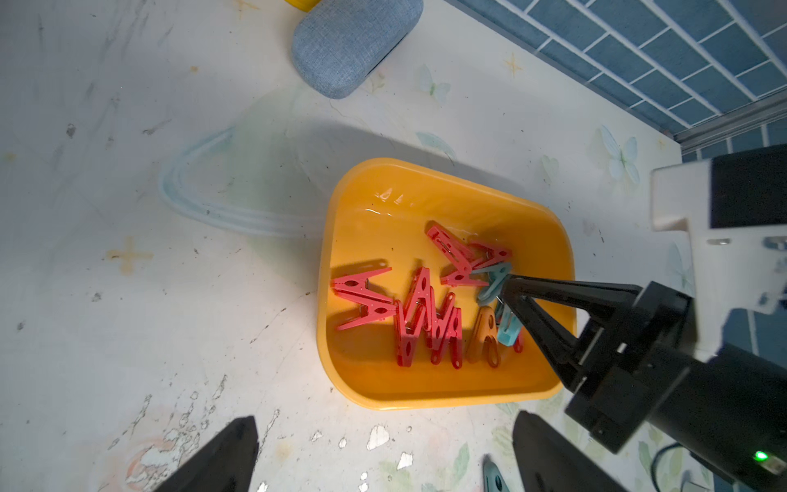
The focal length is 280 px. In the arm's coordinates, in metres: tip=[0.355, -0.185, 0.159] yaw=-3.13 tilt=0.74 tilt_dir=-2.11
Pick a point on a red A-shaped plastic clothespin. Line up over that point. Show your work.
Red A-shaped plastic clothespin: pixel (378, 308)
Going straight down, the gripper lands at: (328, 368)
Gap right in the picture ~ 0.058 m
Gap up in the picture ~ 0.033 m
Picture right, in the arm's axes = (cos(yaw), sin(yaw)) = (cos(-3.13), sin(-3.13)) = (-1.000, -0.012)
Picture up, in the arm's axes = (-sin(yaw), cos(yaw)) = (0.012, -1.000)
Move = gap right * picture right + gap up * picture up = 0.058 * (-1.000, -0.012) + 0.033 * (0.012, -1.000) = (-0.058, -0.034) m
Goal = tip + move = (0.355, -0.185) + (-0.058, -0.034) = (0.297, -0.219) m
Distance to move = sqrt((-0.058)**2 + (-0.034)**2) = 0.067 m
Lined up to begin with (within 0.02 m)? 0.067 >= 0.02, so no
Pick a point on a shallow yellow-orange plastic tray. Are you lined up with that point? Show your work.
Shallow yellow-orange plastic tray: pixel (392, 195)
Going straight down, the gripper lands at: (328, 368)
Gap right in the picture ~ 0.063 m
Gap up in the picture ~ 0.126 m
Picture right, in the arm's axes = (cos(yaw), sin(yaw)) = (cos(-3.13), sin(-3.13)) = (-1.000, -0.012)
Picture up, in the arm's axes = (-sin(yaw), cos(yaw)) = (0.012, -1.000)
Move = gap right * picture right + gap up * picture up = 0.063 * (-1.000, -0.012) + 0.126 * (0.012, -1.000) = (-0.061, -0.127) m
Goal = tip + move = (0.355, -0.185) + (-0.061, -0.127) = (0.294, -0.312) m
Distance to move = sqrt((-0.061)**2 + (-0.127)**2) = 0.141 m
Lined up (within 0.02 m)? 0.141 >= 0.02, so no
